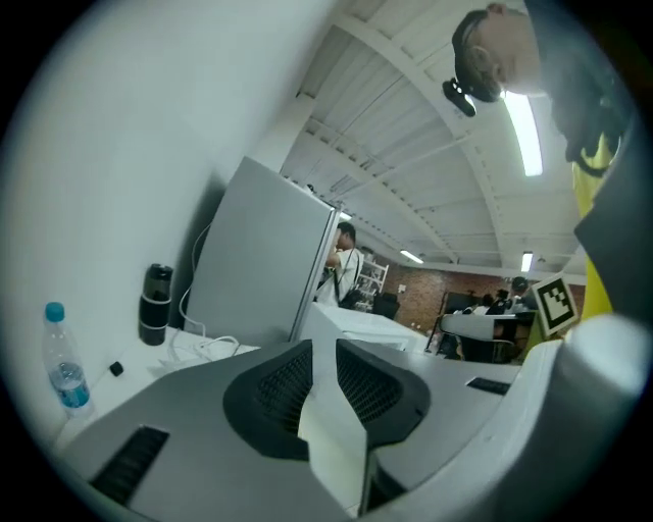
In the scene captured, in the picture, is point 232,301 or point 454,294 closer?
point 232,301

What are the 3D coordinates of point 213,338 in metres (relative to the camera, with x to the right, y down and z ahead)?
(-0.459, 0.318, 0.510)

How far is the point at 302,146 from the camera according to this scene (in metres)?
1.964

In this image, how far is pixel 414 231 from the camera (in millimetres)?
3353

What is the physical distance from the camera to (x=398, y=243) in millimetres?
4180

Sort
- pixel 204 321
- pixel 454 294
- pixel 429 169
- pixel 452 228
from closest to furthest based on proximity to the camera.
pixel 204 321 → pixel 429 169 → pixel 452 228 → pixel 454 294

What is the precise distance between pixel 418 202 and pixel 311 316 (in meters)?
2.752

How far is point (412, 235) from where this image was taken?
3523 mm

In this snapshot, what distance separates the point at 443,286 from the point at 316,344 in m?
4.691

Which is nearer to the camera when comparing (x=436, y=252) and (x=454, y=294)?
(x=454, y=294)

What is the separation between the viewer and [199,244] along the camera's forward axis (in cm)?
60.6

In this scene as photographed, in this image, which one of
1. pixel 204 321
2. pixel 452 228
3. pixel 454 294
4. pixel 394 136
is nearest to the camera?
pixel 204 321

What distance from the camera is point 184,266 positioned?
54.7 centimetres

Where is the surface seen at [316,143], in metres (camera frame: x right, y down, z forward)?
(-0.129, -1.639, 1.825)

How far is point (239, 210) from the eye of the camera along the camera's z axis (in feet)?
1.731

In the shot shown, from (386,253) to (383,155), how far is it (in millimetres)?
3066

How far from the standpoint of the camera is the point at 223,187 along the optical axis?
713 mm

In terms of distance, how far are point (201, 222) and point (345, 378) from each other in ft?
2.760

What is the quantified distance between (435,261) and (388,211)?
2.393 meters

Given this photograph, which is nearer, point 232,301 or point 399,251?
point 232,301

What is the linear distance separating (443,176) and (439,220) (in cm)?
117.4

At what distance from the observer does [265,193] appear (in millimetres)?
578

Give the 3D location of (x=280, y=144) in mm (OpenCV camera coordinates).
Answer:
(-396, -1011, 1111)
